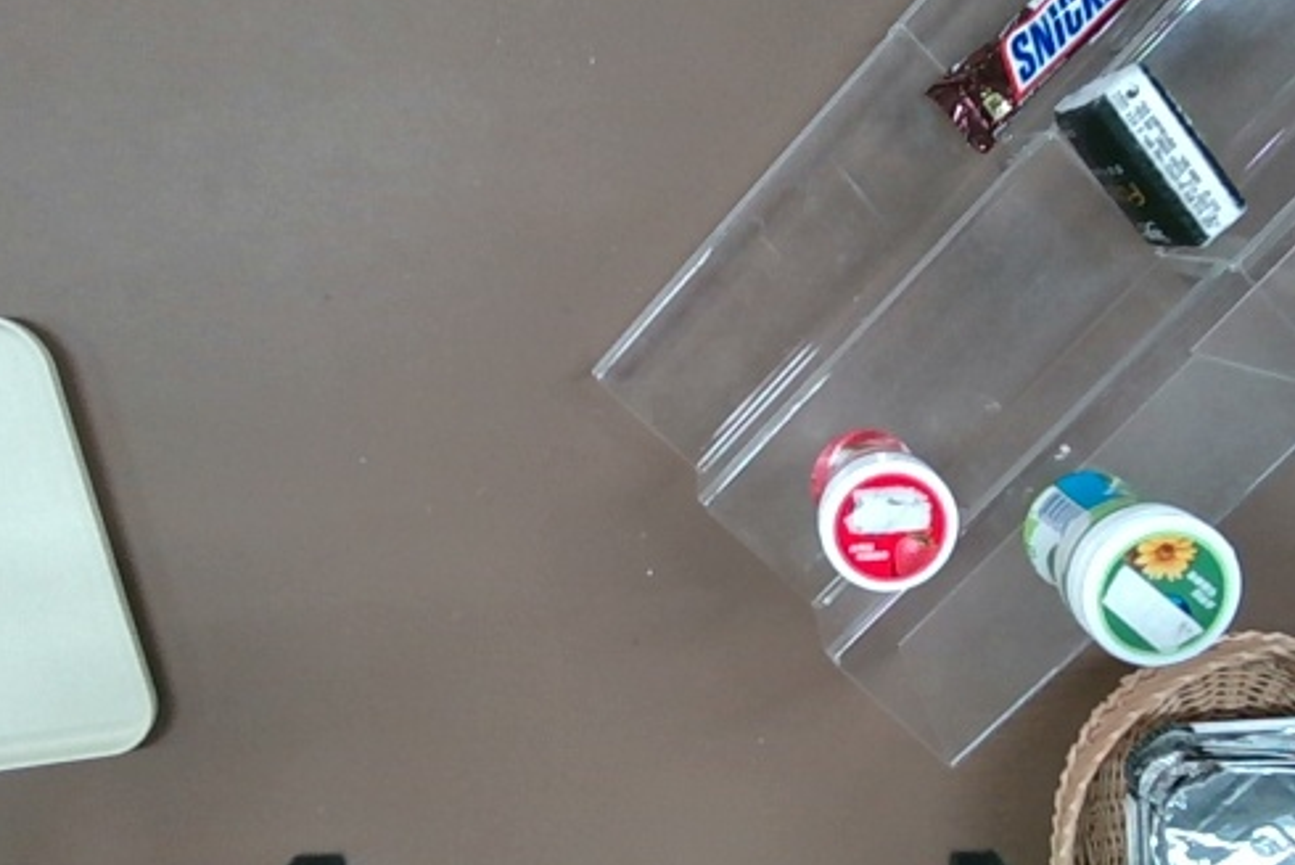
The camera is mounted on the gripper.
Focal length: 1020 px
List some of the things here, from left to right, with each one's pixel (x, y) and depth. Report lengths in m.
- red white round container: [886, 522]; 0.405 m
- chocolate bar: [1132, 136]; 0.395 m
- green white round container: [1148, 583]; 0.343 m

